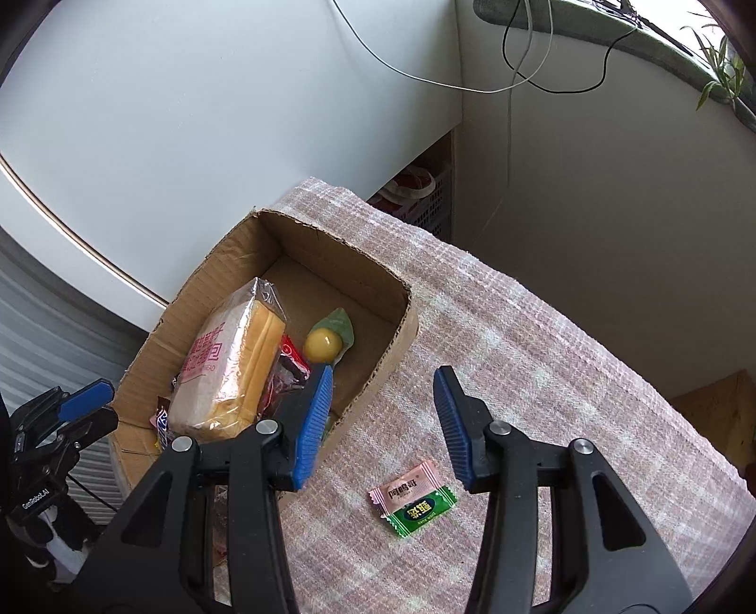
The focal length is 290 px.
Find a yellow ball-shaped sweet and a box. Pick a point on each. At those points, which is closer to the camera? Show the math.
Yellow ball-shaped sweet: at (324, 344), depth ≈ 20.2 cm
Box: at (316, 271), depth ≈ 25.0 cm
Compare the depths: 20.2 < 25.0
Closer to the camera: yellow ball-shaped sweet
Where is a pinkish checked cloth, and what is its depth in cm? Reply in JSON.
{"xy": [542, 376], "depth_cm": 18.3}
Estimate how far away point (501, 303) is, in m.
0.21
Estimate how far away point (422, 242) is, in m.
0.25
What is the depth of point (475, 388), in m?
0.19
